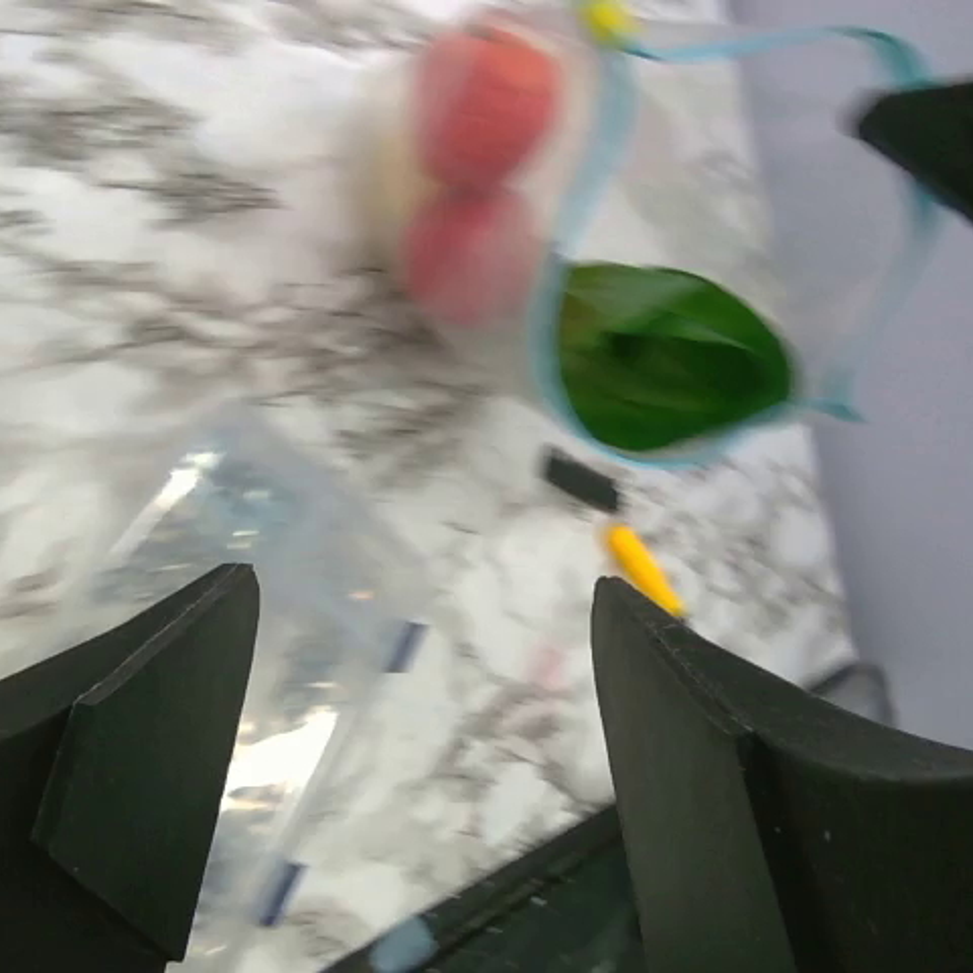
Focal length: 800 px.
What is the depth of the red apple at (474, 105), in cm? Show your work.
Real size ≈ 5.9 cm
Edges: (416, 105), (556, 105)
Size in pixels = 556 - 416 = 140 px
Depth = focal length · real size / size in pixels = 800 · 5.9 / 140 = 33.7 cm
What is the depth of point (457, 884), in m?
0.427
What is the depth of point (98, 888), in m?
0.084
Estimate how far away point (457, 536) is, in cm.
46.2
